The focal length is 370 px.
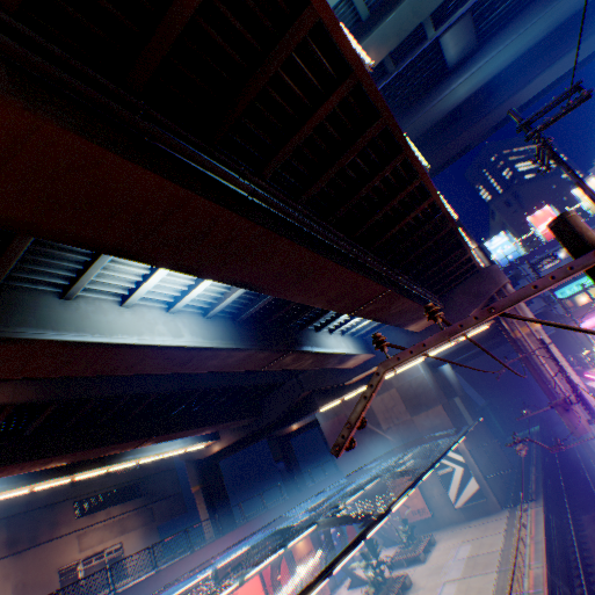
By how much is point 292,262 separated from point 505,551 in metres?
24.4

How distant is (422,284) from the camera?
2213 cm

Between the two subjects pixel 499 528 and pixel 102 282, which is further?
pixel 499 528

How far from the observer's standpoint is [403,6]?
22.2 meters

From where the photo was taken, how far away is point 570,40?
33966mm

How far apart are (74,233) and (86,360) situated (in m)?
5.41

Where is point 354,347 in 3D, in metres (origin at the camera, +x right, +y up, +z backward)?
(3.68, -3.35, -24.86)

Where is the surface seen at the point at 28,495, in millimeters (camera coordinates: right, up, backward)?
(-25040, -18440, -32349)

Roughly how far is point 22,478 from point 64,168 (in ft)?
74.9

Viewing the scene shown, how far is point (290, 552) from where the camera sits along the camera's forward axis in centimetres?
2645

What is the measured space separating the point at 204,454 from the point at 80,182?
33726mm

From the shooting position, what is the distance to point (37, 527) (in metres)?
31.6

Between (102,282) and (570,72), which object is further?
(570,72)

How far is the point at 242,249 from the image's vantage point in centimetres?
875

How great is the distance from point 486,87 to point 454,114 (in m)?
3.13

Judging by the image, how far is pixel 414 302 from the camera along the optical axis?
1920 centimetres

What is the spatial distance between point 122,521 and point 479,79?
53900 mm

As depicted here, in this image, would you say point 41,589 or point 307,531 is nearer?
point 307,531

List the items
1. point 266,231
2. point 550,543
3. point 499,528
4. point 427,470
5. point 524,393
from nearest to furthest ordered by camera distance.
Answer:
point 266,231 → point 427,470 → point 550,543 → point 499,528 → point 524,393

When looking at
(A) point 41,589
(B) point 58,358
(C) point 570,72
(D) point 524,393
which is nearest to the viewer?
(B) point 58,358

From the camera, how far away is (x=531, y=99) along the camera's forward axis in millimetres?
40510

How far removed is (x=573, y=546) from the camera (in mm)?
22792

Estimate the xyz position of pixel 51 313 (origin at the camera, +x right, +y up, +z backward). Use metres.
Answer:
(-6.22, -0.42, -8.95)
